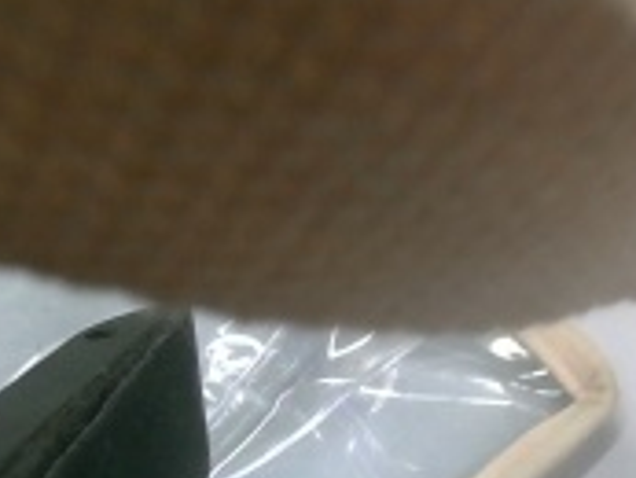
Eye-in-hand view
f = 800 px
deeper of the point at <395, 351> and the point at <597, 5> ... The point at <395, 351>.
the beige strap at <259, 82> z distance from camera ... 2.8 centimetres.
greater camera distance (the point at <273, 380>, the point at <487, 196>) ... The point at <273, 380>.
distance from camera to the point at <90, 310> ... 19.3 centimetres.
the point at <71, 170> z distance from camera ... 3.2 centimetres.
